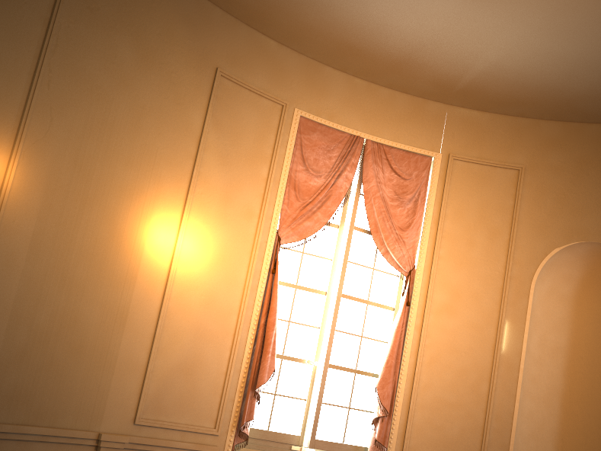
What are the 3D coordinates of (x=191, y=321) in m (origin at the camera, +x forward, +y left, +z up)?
(5.19, 0.83, -0.74)

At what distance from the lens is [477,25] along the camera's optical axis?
16.6ft

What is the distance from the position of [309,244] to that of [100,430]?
2346mm

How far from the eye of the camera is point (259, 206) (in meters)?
5.63

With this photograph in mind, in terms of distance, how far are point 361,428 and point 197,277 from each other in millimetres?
1969

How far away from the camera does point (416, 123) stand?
6267 mm

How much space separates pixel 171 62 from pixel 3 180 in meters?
1.66

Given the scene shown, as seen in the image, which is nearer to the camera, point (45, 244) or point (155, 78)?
point (45, 244)

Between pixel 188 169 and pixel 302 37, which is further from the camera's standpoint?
pixel 302 37

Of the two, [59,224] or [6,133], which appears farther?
[59,224]

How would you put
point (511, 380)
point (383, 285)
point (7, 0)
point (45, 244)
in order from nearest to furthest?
point (7, 0), point (45, 244), point (511, 380), point (383, 285)

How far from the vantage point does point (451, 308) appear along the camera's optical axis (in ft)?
19.2

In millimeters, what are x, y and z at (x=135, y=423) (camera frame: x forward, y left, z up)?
(4820, 1177, -1415)

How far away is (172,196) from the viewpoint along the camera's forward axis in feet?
17.0

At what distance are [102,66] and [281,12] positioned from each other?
151cm

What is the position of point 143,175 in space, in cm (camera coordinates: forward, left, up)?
(502, 113, 36)

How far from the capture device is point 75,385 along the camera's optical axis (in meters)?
4.55

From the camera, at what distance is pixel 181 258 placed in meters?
5.19

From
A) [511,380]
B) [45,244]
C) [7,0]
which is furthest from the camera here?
[511,380]

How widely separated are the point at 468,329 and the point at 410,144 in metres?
1.76

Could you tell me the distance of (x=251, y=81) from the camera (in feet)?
18.8

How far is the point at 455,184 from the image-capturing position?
242 inches

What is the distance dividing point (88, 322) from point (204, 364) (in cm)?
99
